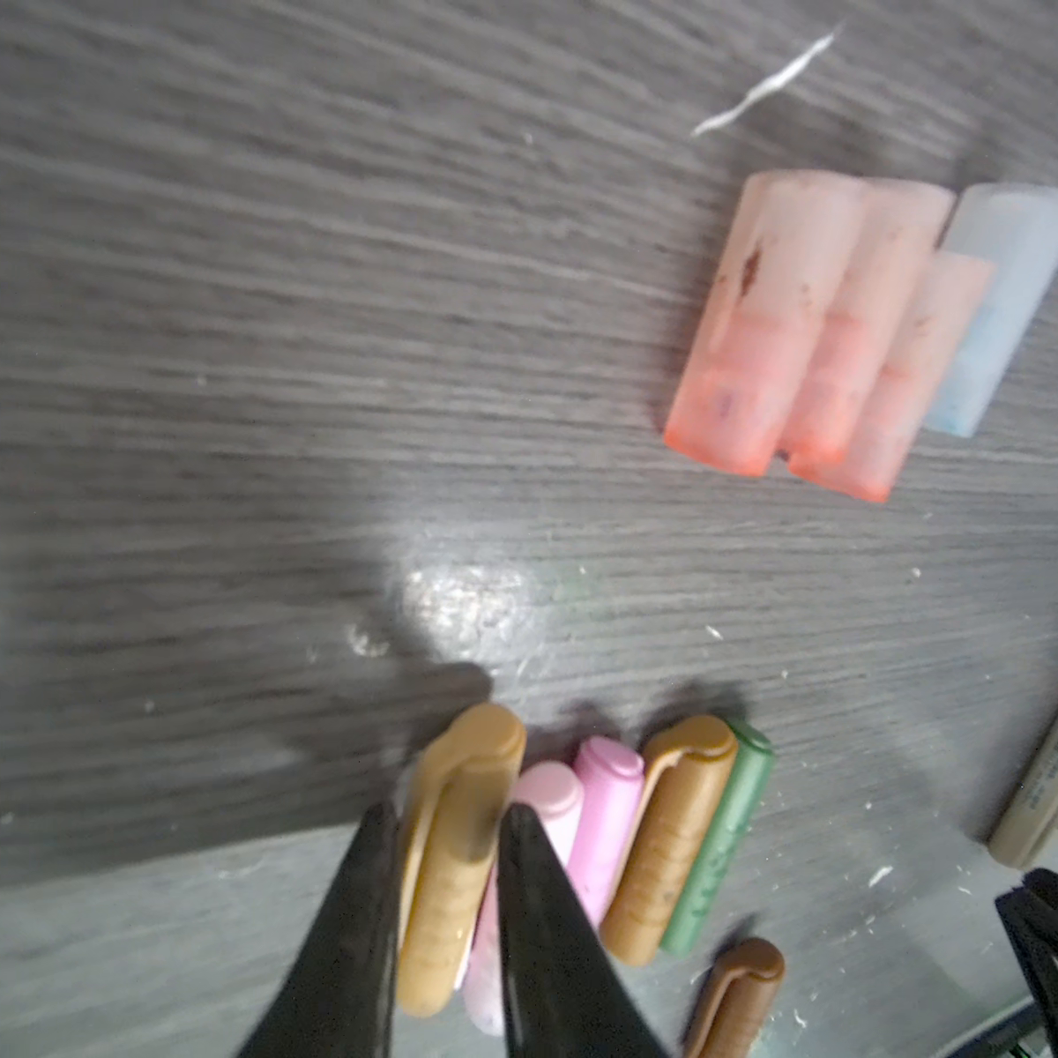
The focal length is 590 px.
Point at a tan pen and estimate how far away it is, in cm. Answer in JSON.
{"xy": [691, 751], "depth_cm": 11.6}
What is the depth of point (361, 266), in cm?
6.8
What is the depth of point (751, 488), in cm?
10.6
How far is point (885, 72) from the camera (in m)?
0.08
